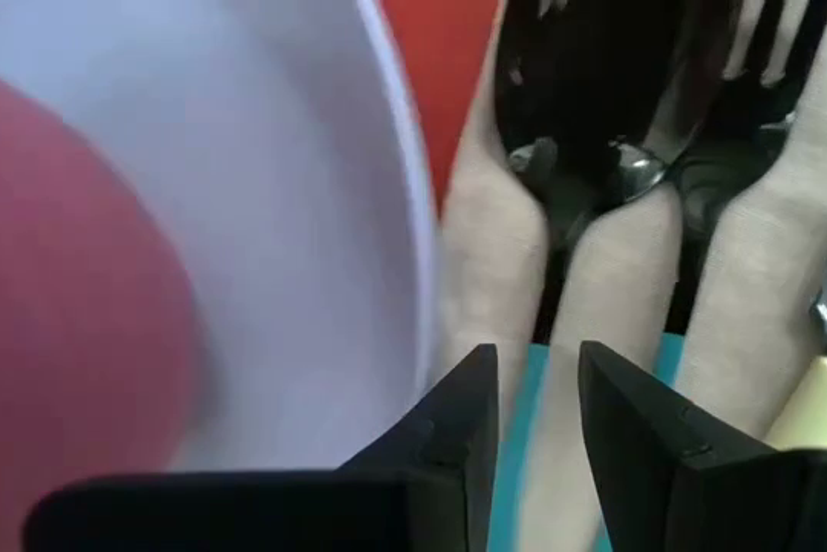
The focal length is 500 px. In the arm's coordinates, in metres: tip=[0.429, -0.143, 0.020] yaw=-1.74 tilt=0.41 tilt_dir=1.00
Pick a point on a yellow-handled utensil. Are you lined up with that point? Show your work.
Yellow-handled utensil: pixel (824, 402)
Going straight down, the gripper lands at: (548, 346)
Error right in the image: about 0.056 m
Error up in the image: about -0.004 m
Image right, in the arm's axes = (cos(yaw), sin(yaw)) = (cos(-1.74), sin(-1.74)) = (-0.168, -0.986)
Image up, in the arm's axes = (-sin(yaw), cos(yaw)) = (0.986, -0.168)
Move = error right * image right + error up * image up = 0.056 * (-0.168, -0.986) + (-0.004) * (0.986, -0.168) = (-0.013, -0.055) m
New position = tip + move = (0.429, -0.143) + (-0.013, -0.055) = (0.416, -0.198) m
Length of the move = sqrt((-0.013)^2 + (-0.055)^2) = 0.057 m
Lined up (within 0.02 m)? 0.057 >= 0.02, so no
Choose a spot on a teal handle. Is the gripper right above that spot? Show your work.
Teal handle: pixel (521, 445)
Going straight down, the gripper lands at: (548, 346)
Error right in the image: about -0.006 m
Error up in the image: about -0.027 m
Image right, in the arm's axes = (cos(yaw), sin(yaw)) = (cos(-1.74), sin(-1.74)) = (-0.168, -0.986)
Image up, in the arm's axes = (-sin(yaw), cos(yaw)) = (0.986, -0.168)
Move = error right * image right + error up * image up = -0.006 * (-0.168, -0.986) + (-0.027) * (0.986, -0.168) = (-0.026, 0.010) m
New position = tip + move = (0.429, -0.143) + (-0.026, 0.010) = (0.403, -0.133) m
Length of the move = sqrt((-0.026)^2 + 0.010^2) = 0.028 m
Lined up (within 0.02 m)? 0.028 >= 0.02, so no
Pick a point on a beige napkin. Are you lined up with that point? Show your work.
Beige napkin: pixel (480, 230)
Going straight down, the gripper lands at: (548, 346)
Error right in the image: about -0.017 m
Error up in the image: about 0.028 m
Image right, in the arm's axes = (cos(yaw), sin(yaw)) = (cos(-1.74), sin(-1.74)) = (-0.168, -0.986)
Image up, in the arm's axes = (-sin(yaw), cos(yaw)) = (0.986, -0.168)
Move = error right * image right + error up * image up = -0.017 * (-0.168, -0.986) + 0.028 * (0.986, -0.168) = (0.030, 0.012) m
New position = tip + move = (0.429, -0.143) + (0.030, 0.012) = (0.459, -0.131) m
Length of the move = sqrt(0.030^2 + 0.012^2) = 0.032 m
Lined up (within 0.02 m)? 0.032 >= 0.02, so no
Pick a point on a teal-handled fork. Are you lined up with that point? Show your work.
Teal-handled fork: pixel (725, 154)
Going straight down, the gripper lands at: (548, 346)
Error right in the image: about 0.034 m
Error up in the image: about 0.044 m
Image right, in the arm's axes = (cos(yaw), sin(yaw)) = (cos(-1.74), sin(-1.74)) = (-0.168, -0.986)
Image up, in the arm's axes = (-sin(yaw), cos(yaw)) = (0.986, -0.168)
Move = error right * image right + error up * image up = 0.034 * (-0.168, -0.986) + 0.044 * (0.986, -0.168) = (0.038, -0.041) m
New position = tip + move = (0.429, -0.143) + (0.038, -0.041) = (0.467, -0.184) m
Length of the move = sqrt(0.038^2 + (-0.041)^2) = 0.056 m
Lined up (within 0.02 m)? 0.056 >= 0.02, so no
